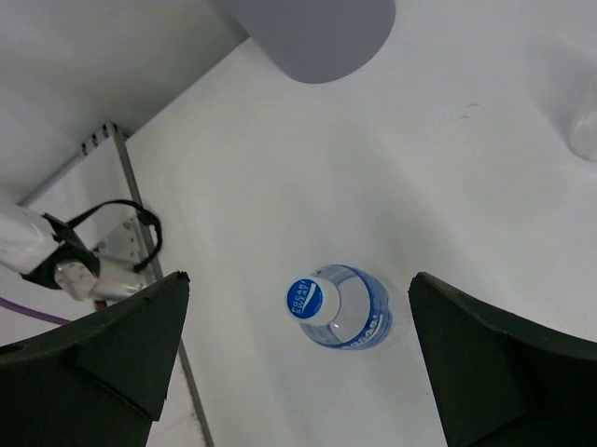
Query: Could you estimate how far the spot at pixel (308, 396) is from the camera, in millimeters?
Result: 415
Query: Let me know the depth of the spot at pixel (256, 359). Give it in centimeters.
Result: 45.3
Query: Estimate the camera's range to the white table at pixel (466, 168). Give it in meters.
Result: 0.412
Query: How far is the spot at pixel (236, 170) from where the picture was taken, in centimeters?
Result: 54.9
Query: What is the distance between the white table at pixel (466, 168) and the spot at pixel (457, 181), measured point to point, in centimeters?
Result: 1.8
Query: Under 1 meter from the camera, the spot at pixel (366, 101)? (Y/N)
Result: Y
